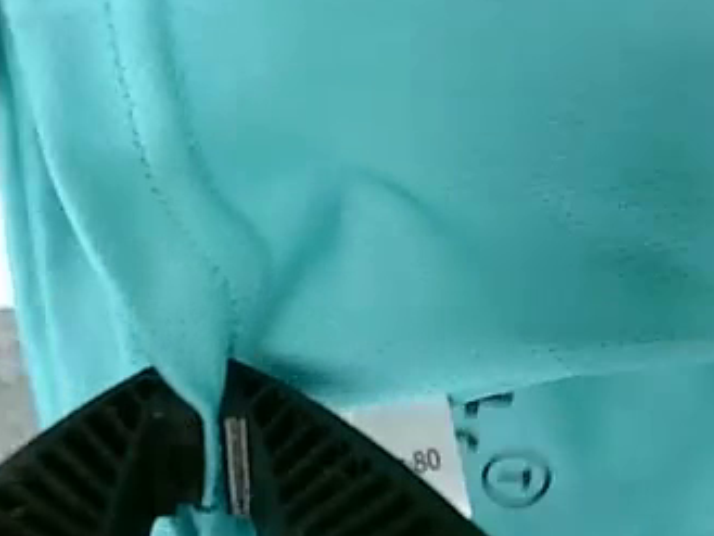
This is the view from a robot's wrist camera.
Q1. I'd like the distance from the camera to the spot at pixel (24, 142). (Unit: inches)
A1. 5.1 inches

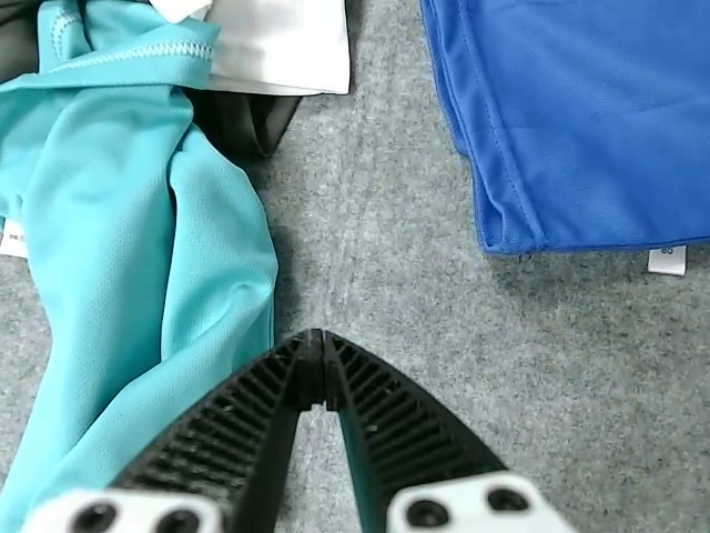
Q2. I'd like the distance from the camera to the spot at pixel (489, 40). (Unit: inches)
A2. 9.2 inches

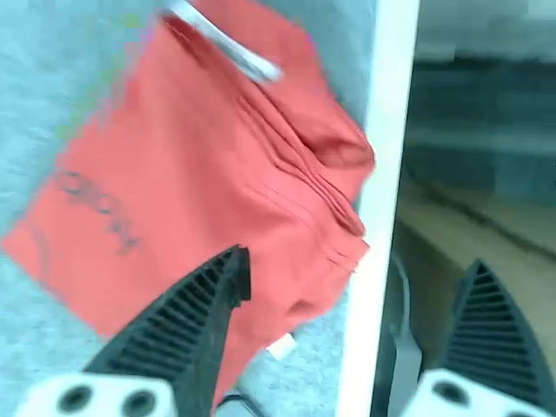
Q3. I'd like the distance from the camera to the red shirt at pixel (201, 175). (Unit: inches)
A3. 8.1 inches

